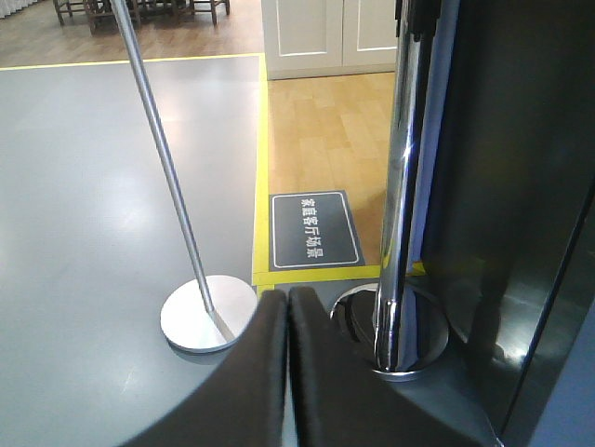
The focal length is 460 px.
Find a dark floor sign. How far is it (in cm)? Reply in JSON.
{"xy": [314, 232], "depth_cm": 161.3}
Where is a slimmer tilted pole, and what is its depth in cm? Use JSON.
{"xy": [165, 157], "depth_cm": 99.7}
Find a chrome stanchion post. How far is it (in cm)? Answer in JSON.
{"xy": [401, 186], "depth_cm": 95.7}
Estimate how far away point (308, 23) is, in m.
2.800
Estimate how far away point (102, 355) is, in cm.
123.4
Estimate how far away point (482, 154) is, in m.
0.939
